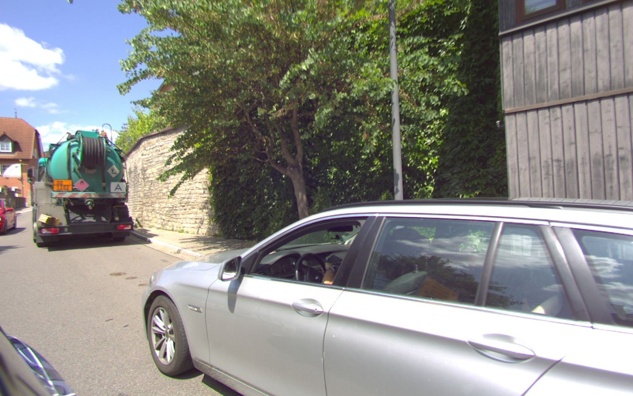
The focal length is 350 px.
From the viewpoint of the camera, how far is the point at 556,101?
430 cm

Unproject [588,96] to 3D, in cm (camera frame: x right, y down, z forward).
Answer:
(323, -117, 412)

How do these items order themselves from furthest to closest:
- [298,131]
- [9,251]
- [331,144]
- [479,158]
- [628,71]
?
[9,251], [331,144], [298,131], [479,158], [628,71]

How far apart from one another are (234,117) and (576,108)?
6807mm

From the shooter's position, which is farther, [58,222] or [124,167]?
[124,167]

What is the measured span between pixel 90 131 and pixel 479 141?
32.9 feet

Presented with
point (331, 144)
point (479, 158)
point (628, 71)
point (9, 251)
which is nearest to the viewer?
point (628, 71)

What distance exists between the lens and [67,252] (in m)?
9.54

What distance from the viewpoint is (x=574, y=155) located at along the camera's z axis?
13.9 ft

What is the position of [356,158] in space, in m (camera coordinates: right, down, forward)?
(0.98, -0.95, 8.48)

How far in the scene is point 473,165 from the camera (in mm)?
6441

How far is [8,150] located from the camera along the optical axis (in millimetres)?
43068

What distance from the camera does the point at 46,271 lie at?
7048mm

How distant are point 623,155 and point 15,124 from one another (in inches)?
2447

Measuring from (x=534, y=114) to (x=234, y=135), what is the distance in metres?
7.45

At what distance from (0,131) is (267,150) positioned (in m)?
54.4

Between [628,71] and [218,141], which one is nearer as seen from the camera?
[628,71]

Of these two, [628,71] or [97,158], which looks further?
[97,158]

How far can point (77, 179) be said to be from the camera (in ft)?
30.6

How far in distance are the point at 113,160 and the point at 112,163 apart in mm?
99

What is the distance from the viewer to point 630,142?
152 inches

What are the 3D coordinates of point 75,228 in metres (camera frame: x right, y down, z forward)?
(-6.42, 0.80, 9.22)

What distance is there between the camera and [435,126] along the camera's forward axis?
746 cm
